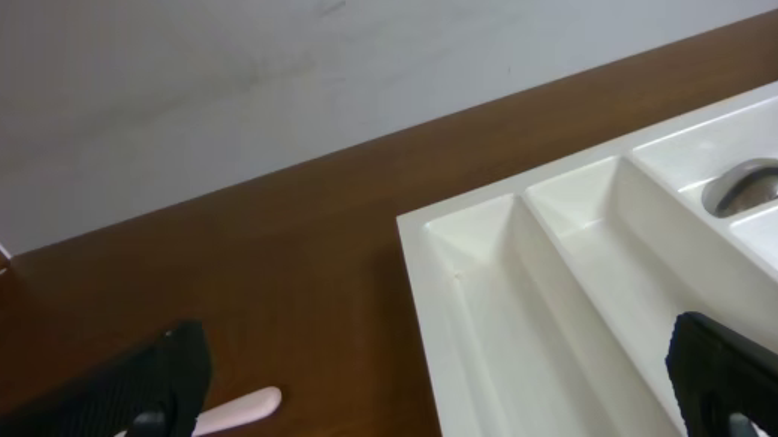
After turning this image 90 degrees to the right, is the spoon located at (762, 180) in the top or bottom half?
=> Bottom.
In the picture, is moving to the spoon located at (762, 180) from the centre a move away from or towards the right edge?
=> Towards.
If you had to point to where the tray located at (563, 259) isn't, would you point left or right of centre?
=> Left.
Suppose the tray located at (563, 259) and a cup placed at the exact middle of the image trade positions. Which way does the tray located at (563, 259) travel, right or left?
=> Left.
